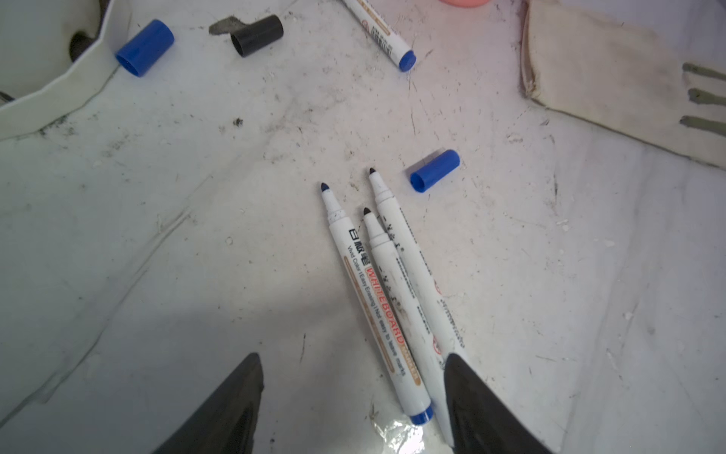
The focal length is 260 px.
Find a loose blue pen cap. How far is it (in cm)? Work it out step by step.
Position in the image: (435, 170)
Edges: (412, 186), (457, 153)
Size in the image = sqrt((457 - 412)^2 + (186 - 153)^2) = 56 px
Actual size: about 3.6 cm
Depth = focal length * actual size / size in the image = 260 * 3.6 / 56 = 16.7 cm
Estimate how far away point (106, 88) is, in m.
0.155
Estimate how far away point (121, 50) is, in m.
0.150
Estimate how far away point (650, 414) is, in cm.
15.3
